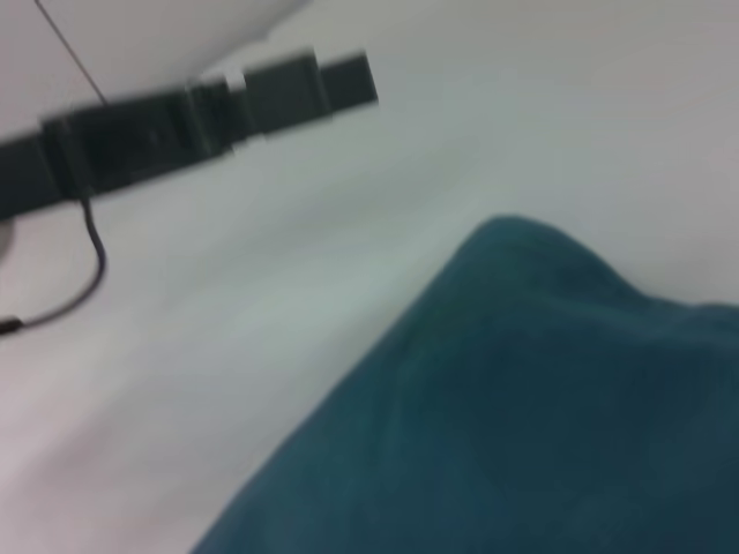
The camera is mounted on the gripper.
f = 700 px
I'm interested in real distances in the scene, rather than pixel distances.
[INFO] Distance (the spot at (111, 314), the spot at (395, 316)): 215mm
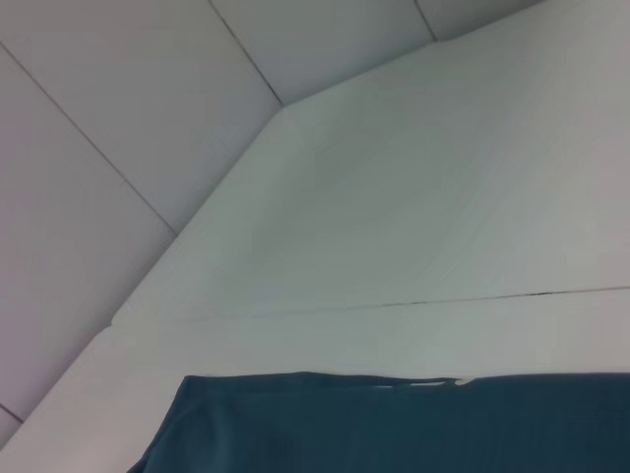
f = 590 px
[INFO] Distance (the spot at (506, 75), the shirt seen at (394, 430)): 494mm
